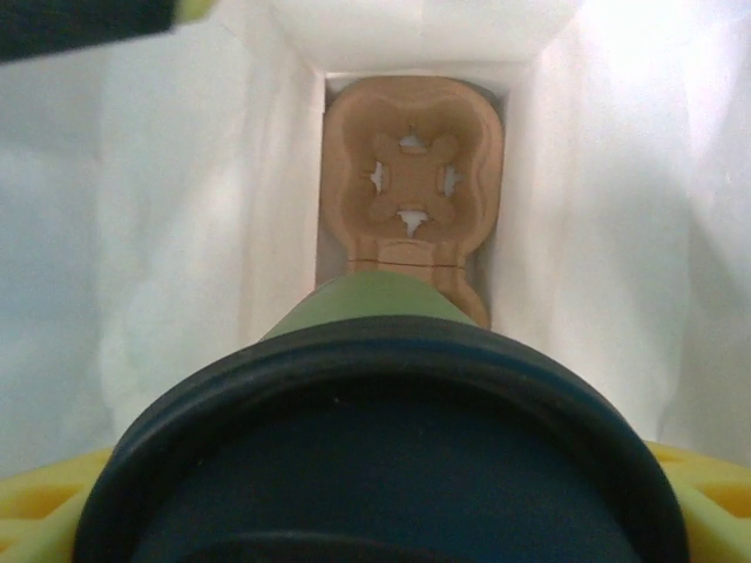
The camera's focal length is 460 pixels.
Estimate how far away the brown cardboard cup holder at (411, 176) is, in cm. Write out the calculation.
True size: about 10.3 cm
Edge pixels: (320, 191), (497, 204)
Size in the image = sqrt((497 - 320)^2 + (204 - 191)^2) = 177 px
Distance from the camera = focal length * true size / size in the image = 460 * 10.3 / 177 = 26.8 cm
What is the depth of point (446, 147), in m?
0.291
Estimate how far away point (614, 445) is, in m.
0.062
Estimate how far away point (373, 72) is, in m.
0.246
